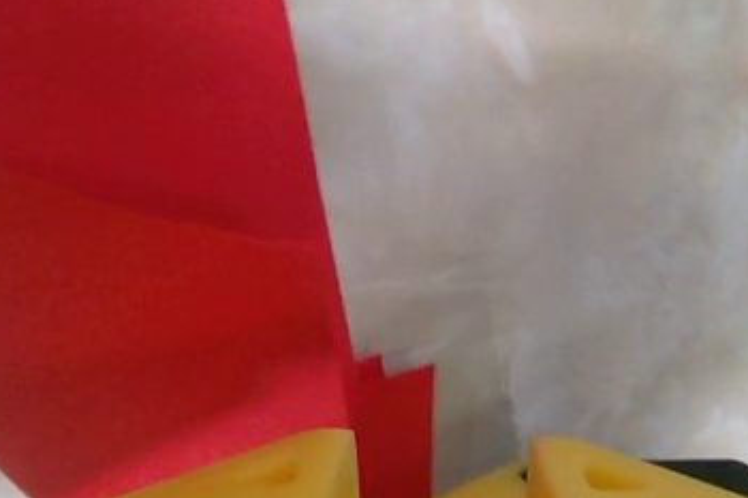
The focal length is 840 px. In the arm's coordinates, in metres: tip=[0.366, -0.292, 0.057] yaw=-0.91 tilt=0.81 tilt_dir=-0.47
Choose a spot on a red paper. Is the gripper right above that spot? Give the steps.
Red paper: pixel (41, 167)
Spot straight below the gripper: (258, 372)
Error right in the picture ≈ -0.028 m
Error up in the picture ≈ 0.033 m
Picture right, in the arm's axes = (cos(yaw), sin(yaw)) = (cos(-0.91), sin(-0.91)) = (0.614, -0.790)
Picture up, in the arm's axes = (-sin(yaw), cos(yaw)) = (0.790, 0.614)
Move = error right × picture right + error up × picture up = -0.028 × (0.614, -0.790) + 0.033 × (0.790, 0.614) = (0.009, 0.042) m
New position = tip + move = (0.366, -0.292) + (0.009, 0.042) = (0.375, -0.250) m
Distance to move = √(0.009² + 0.042²) = 0.043 m
Lined up (within 0.02 m)? 0.043 ≥ 0.02, so no
